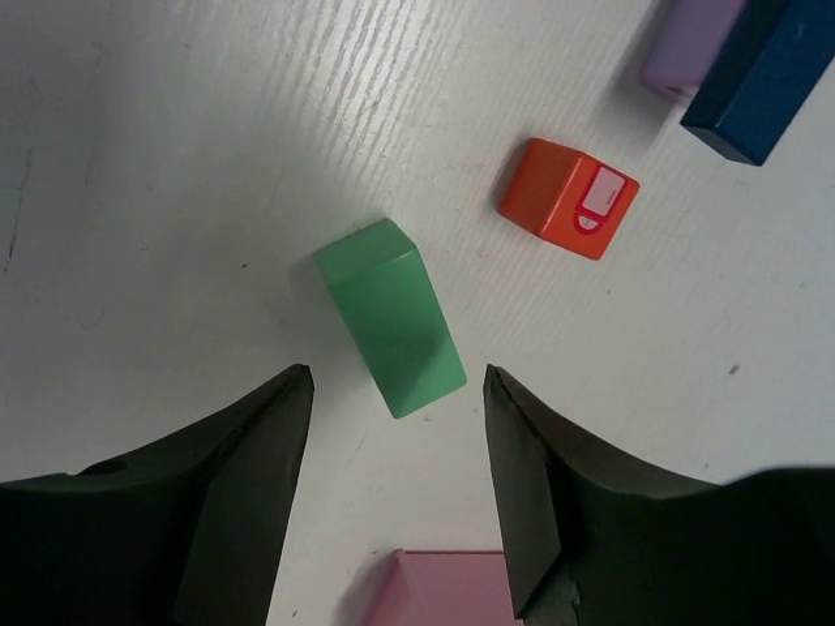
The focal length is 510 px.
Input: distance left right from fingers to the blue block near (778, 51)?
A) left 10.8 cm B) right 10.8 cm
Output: B
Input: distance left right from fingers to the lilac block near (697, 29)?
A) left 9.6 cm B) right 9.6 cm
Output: B
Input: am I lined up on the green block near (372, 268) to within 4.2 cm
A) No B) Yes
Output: B
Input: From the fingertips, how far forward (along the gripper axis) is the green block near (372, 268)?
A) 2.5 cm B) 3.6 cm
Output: A
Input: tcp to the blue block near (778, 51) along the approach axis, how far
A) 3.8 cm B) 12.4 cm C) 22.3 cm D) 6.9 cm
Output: D
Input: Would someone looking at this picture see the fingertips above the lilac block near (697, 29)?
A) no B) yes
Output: A
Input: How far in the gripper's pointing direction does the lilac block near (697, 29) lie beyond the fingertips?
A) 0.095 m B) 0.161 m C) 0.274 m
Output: A
